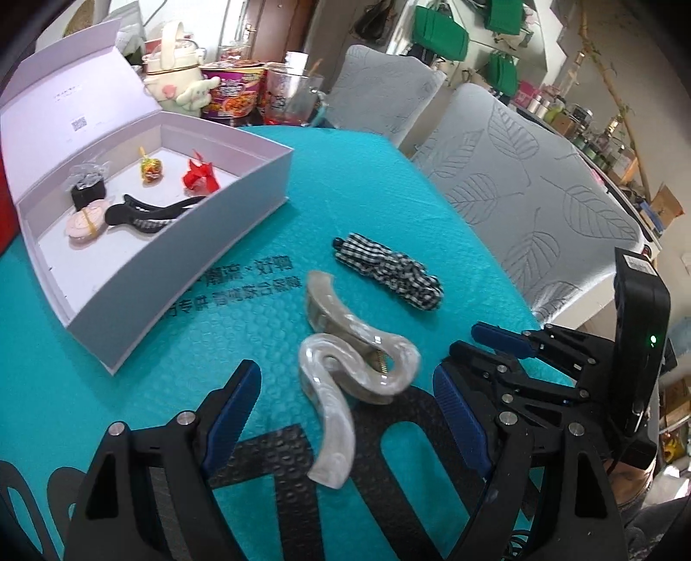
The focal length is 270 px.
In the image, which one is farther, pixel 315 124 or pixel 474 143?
pixel 474 143

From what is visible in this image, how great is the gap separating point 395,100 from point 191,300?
70.0cm

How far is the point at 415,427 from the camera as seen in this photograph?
0.153 metres

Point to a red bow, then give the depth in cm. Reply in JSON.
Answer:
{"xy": [200, 177], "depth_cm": 20.8}

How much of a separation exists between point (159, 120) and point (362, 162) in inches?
11.13

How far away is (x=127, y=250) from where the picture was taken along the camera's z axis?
0.163 metres

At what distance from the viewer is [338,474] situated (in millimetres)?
99

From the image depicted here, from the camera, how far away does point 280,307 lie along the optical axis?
17.9 centimetres

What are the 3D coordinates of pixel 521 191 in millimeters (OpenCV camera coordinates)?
(300, -169, 351)

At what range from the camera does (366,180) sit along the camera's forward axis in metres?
0.301

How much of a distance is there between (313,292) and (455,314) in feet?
0.441

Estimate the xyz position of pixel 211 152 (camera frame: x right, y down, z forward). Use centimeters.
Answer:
(-14.7, -15.5, 23.9)

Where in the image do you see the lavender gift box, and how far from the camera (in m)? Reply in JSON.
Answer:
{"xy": [186, 276], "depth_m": 0.160}

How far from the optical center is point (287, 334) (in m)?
0.169

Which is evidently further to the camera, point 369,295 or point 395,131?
point 395,131

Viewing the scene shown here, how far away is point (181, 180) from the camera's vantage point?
0.744 feet

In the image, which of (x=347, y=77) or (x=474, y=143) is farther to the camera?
(x=347, y=77)

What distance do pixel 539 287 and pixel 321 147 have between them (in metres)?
0.388

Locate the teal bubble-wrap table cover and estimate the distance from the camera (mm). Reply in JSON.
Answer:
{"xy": [389, 181], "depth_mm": 313}

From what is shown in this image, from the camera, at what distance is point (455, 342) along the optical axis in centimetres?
18.1
